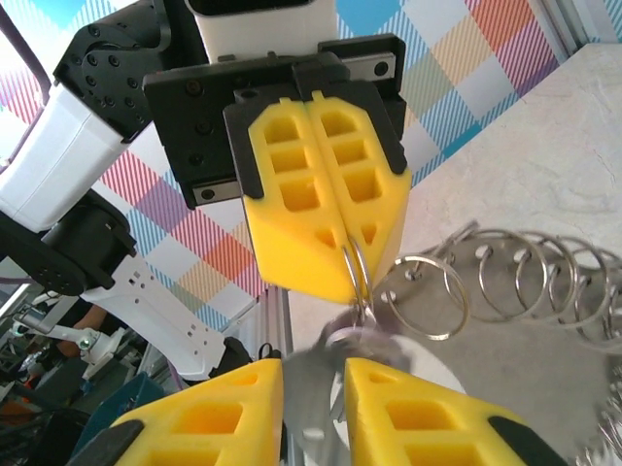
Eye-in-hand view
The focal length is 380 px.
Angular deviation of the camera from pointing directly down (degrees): 66
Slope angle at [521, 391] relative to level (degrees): 0
